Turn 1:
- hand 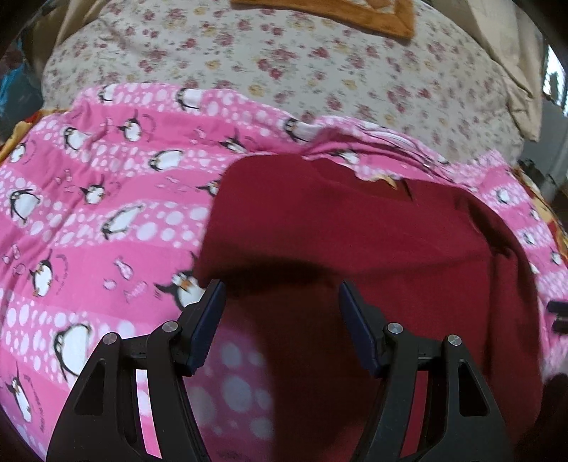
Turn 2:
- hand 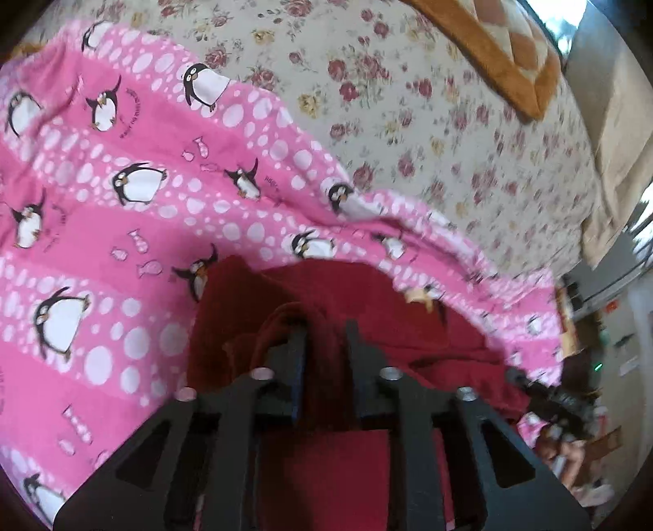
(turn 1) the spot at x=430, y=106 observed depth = 34.9 centimeters
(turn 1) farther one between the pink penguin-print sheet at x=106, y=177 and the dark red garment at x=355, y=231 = the pink penguin-print sheet
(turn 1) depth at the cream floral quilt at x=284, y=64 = 29.8 centimeters
